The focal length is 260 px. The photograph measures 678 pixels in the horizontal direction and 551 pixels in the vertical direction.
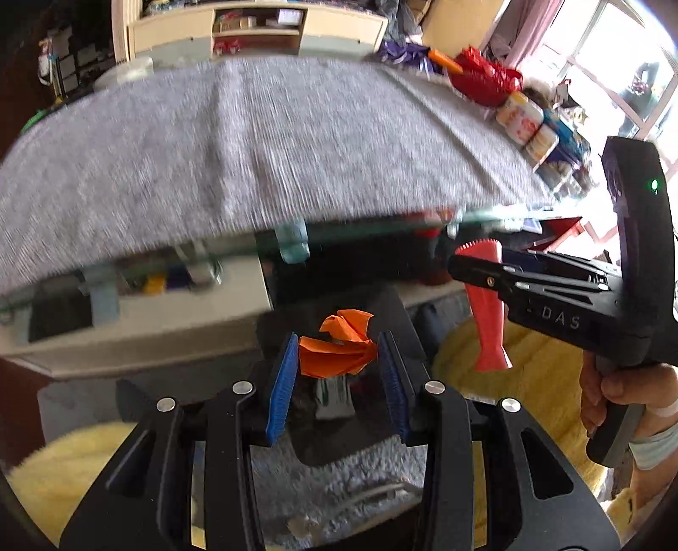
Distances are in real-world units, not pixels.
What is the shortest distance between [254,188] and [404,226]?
12.2 centimetres

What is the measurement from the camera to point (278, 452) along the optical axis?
39.6 centimetres

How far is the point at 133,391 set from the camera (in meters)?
0.36

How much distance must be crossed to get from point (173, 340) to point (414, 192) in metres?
0.35

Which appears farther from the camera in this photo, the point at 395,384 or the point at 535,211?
the point at 535,211

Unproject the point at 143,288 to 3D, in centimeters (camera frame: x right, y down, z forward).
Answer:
(-25.3, 2.0, 26.6)

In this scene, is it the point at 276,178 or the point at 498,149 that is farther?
the point at 498,149

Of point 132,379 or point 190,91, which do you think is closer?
point 190,91

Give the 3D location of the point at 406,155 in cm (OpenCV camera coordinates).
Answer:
(7.0, -12.4, 25.2)

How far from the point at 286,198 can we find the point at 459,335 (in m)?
0.37

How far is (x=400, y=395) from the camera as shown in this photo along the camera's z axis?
75mm

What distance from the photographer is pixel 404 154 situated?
25.1 centimetres

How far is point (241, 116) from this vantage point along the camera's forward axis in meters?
0.23

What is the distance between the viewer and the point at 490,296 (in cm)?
15.2

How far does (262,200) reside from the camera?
17.7cm

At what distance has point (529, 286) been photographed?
4.08 inches

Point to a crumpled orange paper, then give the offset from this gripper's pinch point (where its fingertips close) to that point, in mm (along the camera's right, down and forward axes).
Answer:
[337,353], offset (-1, 4, -8)

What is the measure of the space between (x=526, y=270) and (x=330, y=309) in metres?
0.22

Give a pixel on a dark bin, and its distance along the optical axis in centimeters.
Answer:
(340,440), 24.9 centimeters
